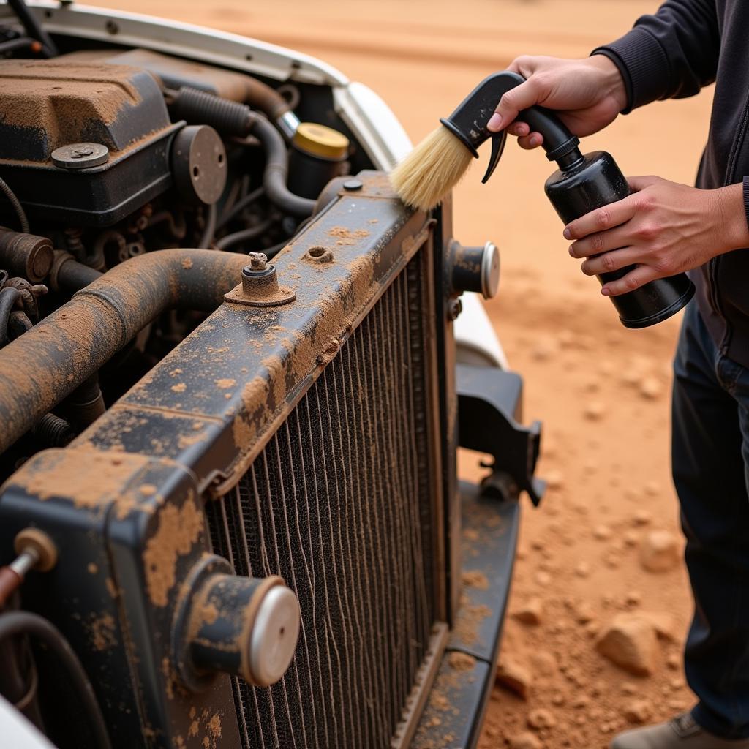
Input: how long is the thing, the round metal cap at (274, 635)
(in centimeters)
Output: 7.5 centimeters
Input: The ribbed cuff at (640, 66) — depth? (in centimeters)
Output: 145.4 centimeters
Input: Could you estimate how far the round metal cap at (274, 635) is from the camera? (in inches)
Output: 37.9 inches
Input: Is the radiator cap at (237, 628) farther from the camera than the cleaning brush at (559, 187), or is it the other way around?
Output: the cleaning brush
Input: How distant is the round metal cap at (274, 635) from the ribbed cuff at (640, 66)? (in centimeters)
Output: 80.9 centimeters
